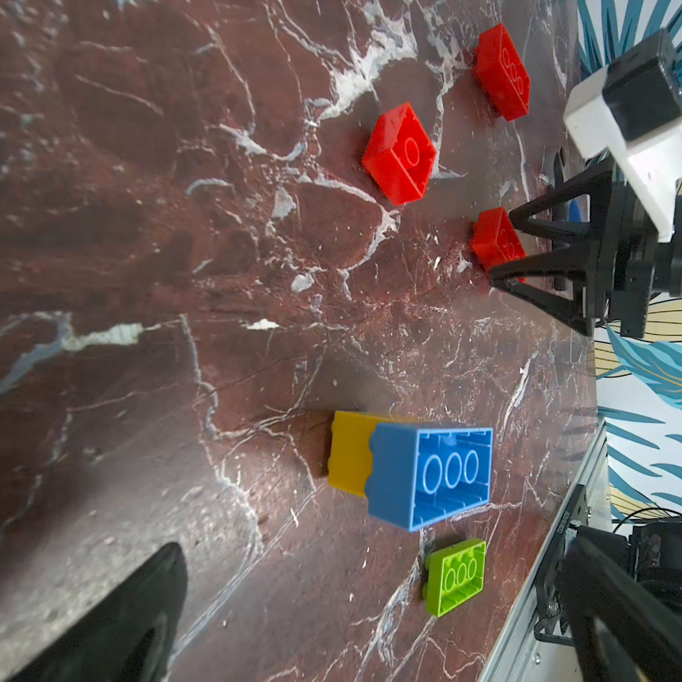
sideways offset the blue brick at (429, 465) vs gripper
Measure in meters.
It comes to 0.021 m to the right.
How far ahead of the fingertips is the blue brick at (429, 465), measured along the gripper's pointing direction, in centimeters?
About 4.8 cm.
